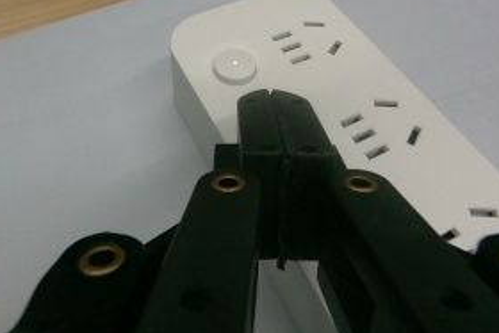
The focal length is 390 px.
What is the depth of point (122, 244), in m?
0.065
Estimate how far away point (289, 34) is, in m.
0.148
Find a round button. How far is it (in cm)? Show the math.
Pixel: (236, 70)
Edge pixels: (214, 66), (255, 66)
Span in the image = 255 - 214 = 41 px
Real span ≈ 1.4 cm
Depth = focal length * real span / span in the image = 390 * 1.4 / 41 = 13.3 cm
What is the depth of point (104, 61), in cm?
17.7
